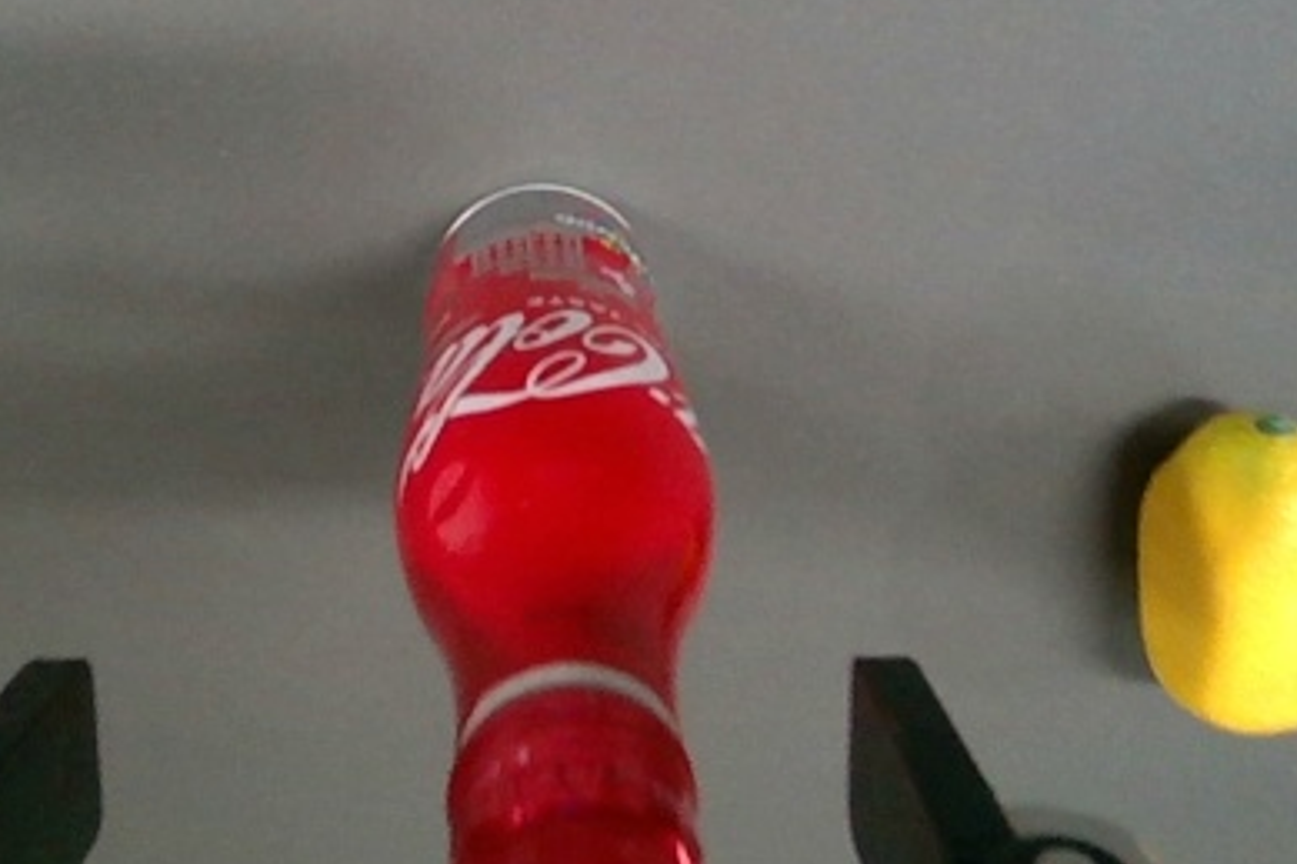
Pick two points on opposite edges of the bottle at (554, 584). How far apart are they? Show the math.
Real size ~ 4.3 cm
Endpoints: (405, 579), (702, 590)
Size in pixels = sqrt((702 - 405)**2 + (590 - 579)**2) = 297 px
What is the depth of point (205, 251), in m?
0.300
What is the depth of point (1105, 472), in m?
0.326
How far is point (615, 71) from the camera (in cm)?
29.0
